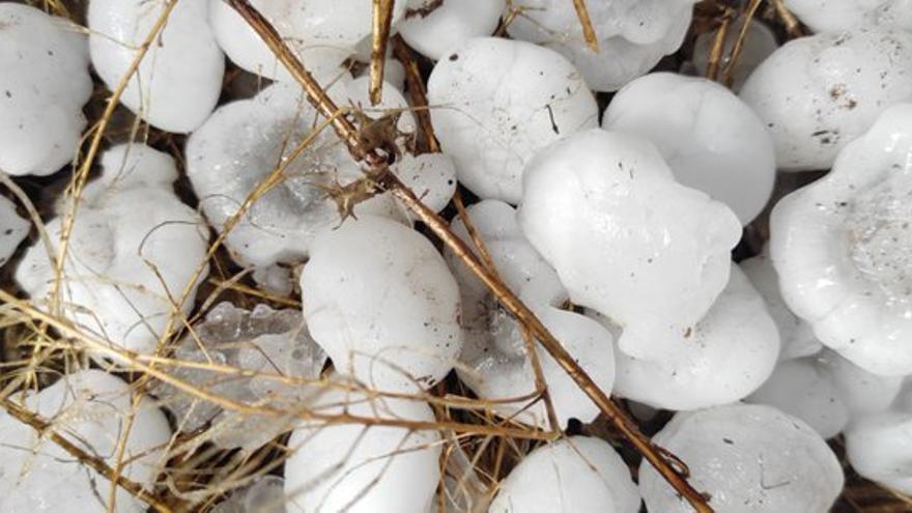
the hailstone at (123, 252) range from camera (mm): 406
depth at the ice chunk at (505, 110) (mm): 399
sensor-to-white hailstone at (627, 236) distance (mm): 380
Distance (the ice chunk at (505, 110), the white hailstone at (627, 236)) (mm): 44
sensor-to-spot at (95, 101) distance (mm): 430
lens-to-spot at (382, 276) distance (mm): 381
